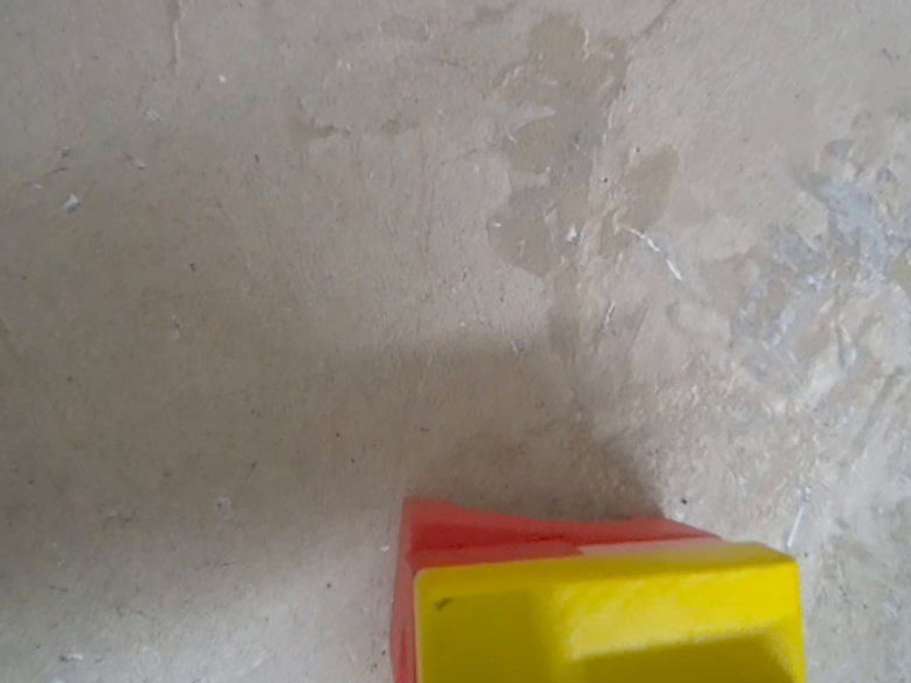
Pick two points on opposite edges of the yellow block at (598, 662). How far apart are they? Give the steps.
Actual span ≈ 5.8 cm
Edge pixels: (417, 679), (802, 643)
Apparent span = sqrt((802 - 417)^2 + (679 - 643)^2) = 387 px
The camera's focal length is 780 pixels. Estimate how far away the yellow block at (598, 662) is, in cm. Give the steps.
Depth = focal length * actual span / apparent span = 780 * 5.8 / 387 = 11.7 cm
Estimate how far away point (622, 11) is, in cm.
18.9
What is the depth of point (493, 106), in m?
0.181
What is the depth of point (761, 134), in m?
0.192
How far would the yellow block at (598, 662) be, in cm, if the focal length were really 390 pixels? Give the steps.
Depth = focal length * actual span / apparent span = 390 * 5.8 / 387 = 5.8 cm
